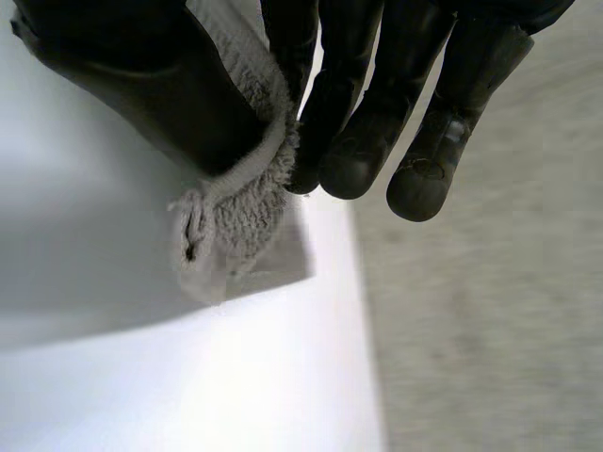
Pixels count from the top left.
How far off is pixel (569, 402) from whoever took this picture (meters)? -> 0.502 m
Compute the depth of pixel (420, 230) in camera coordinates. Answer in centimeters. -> 62.2 cm
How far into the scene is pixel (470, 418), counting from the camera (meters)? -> 0.555 m
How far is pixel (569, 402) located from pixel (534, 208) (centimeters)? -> 27.1 cm
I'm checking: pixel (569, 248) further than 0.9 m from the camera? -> No
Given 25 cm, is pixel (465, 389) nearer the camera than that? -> No
